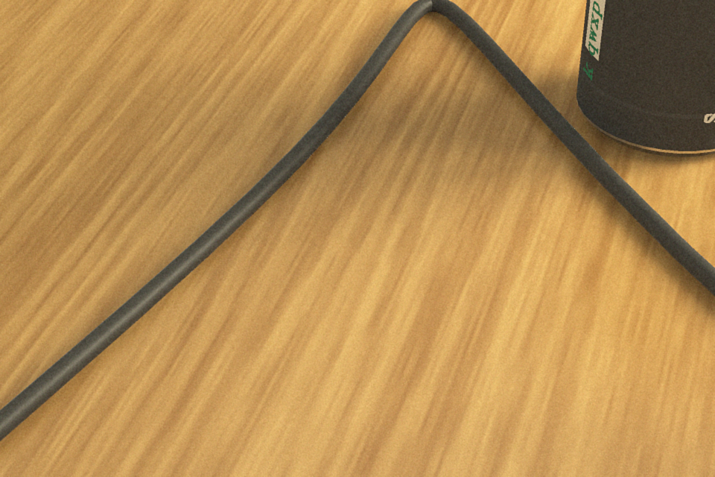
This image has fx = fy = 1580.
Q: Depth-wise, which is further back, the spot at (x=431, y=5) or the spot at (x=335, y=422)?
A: The spot at (x=431, y=5), by depth.
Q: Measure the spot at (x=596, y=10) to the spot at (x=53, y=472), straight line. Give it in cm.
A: Looks like 24.2 cm.
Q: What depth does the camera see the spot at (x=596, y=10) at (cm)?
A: Somewhere near 53.3 cm.
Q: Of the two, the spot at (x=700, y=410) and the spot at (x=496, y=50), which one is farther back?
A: The spot at (x=496, y=50).
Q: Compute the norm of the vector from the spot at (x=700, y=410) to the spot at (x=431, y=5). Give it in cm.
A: Somewhere around 24.0 cm.
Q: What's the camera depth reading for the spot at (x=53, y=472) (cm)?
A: About 41.7 cm.
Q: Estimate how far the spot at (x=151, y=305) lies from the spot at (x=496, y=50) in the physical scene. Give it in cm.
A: Just about 18.9 cm.
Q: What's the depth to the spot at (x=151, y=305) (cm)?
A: About 47.0 cm from the camera.
